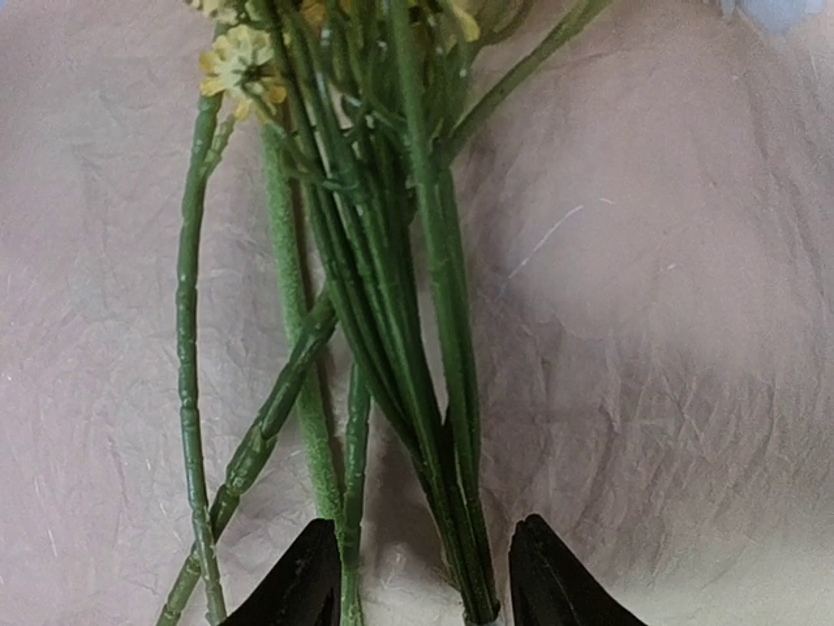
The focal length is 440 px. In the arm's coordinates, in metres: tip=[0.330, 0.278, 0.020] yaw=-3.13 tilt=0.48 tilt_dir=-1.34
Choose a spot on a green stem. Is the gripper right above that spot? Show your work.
Green stem: pixel (571, 25)
Where the gripper would land: (428, 521)
Gap right in the picture ≈ 0.041 m
Gap up in the picture ≈ 0.125 m
Picture right, in the arm's axes = (cos(yaw), sin(yaw)) = (cos(-3.13), sin(-3.13)) = (-1.000, -0.012)
Picture up, in the arm's axes = (-sin(yaw), cos(yaw)) = (0.012, -1.000)
Move = gap right × picture right + gap up × picture up = 0.041 × (-1.000, -0.012) + 0.125 × (0.012, -1.000) = (-0.040, -0.125) m
New position = tip + move = (0.330, 0.278) + (-0.040, -0.125) = (0.290, 0.153) m
Distance to move = √((-0.040)² + (-0.125)²) = 0.131 m
Lined up (within 0.02 m)? 0.131 ≥ 0.02, so no
